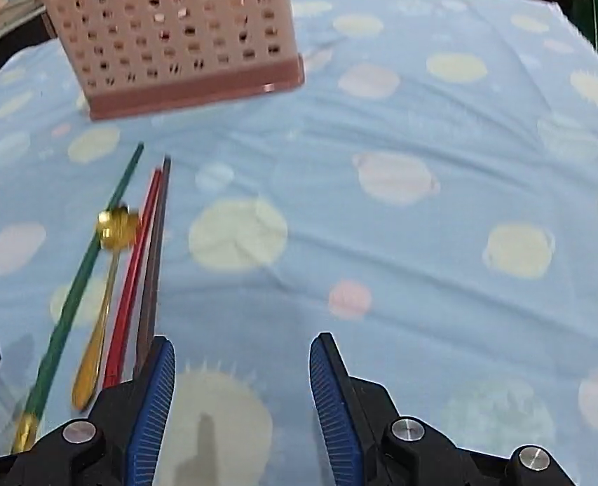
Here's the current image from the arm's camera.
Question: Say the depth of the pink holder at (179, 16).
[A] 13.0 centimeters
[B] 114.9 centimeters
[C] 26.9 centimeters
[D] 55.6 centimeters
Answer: C

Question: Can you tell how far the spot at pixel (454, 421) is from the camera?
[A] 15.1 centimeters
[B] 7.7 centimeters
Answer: A

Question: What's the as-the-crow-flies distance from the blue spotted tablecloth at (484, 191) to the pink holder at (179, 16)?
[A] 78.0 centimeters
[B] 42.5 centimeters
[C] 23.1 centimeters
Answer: C

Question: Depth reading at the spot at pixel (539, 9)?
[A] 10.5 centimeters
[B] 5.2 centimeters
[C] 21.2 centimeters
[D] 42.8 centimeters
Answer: D

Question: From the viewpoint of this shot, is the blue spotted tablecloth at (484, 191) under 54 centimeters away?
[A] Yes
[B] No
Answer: A

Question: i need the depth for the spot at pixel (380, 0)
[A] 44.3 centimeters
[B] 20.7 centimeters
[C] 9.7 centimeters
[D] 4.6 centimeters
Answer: A

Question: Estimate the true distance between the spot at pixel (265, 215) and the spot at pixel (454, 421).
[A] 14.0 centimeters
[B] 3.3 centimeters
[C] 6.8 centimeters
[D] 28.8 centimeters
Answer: A

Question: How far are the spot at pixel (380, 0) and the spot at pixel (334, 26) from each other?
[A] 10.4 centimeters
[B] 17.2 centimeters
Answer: A

